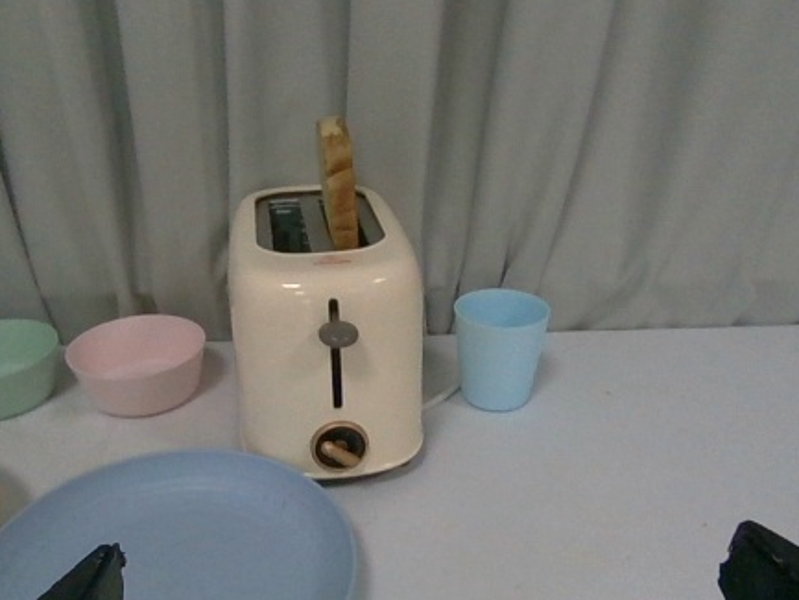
* **sideways move to the blue plate at 237,545 (inches; count left as positive):** 3
* **the blue plate at 237,545 along-axis offset from the gripper tips (inches):** 11
